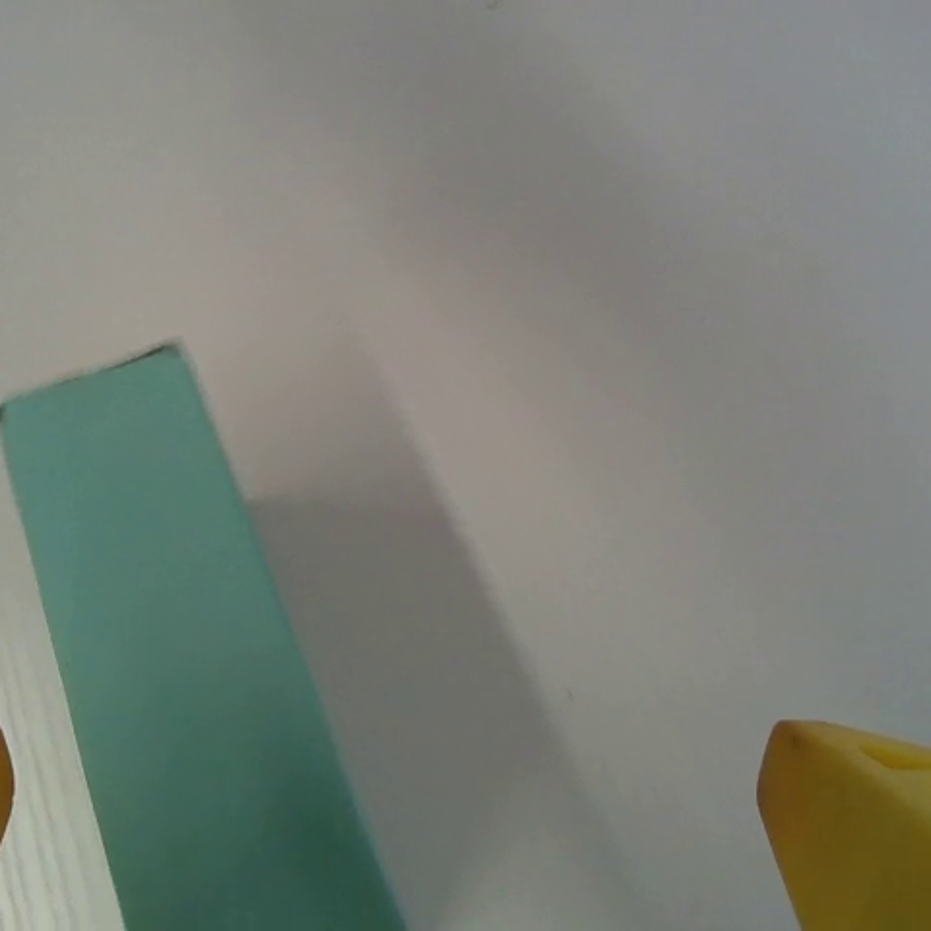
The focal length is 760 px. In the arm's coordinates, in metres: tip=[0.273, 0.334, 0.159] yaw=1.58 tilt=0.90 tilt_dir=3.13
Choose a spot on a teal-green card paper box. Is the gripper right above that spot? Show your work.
Teal-green card paper box: at (225, 813)
Spot straight below the gripper: (388, 792)
Offset right in the image: about -0.028 m
Offset up in the image: about -0.007 m
Image right, in the arm's axes = (cos(yaw), sin(yaw)) = (cos(1.58), sin(1.58)) = (-0.009, 1.000)
Image up, in the arm's axes = (-sin(yaw), cos(yaw)) = (-1.000, -0.009)
Move = offset right * image right + offset up * image up = -0.028 * (-0.009, 1.000) + (-0.007) * (-1.000, -0.009) = (0.007, -0.028) m
Target = tip + move = (0.273, 0.334) + (0.007, -0.028) = (0.280, 0.306) m
Distance to move = sqrt(0.007^2 + (-0.028)^2) = 0.029 m
Lined up (within 0.02 m)? 0.029 >= 0.02, so no
